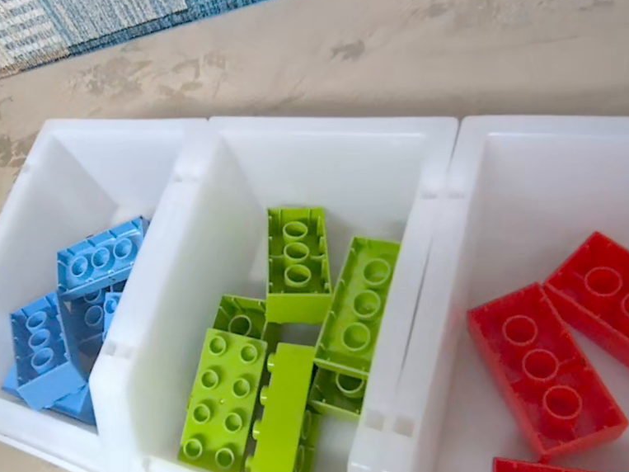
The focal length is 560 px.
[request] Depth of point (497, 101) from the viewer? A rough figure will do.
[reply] 352mm
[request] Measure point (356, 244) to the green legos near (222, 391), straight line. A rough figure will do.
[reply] 94mm
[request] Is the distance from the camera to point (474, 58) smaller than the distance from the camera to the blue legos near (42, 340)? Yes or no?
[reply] no
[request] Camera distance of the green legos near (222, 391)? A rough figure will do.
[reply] 263mm
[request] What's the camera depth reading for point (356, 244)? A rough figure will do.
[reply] 284mm
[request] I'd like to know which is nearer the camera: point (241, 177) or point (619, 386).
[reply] point (619, 386)
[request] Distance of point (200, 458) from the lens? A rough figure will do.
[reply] 253mm
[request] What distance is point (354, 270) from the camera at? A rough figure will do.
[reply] 280mm
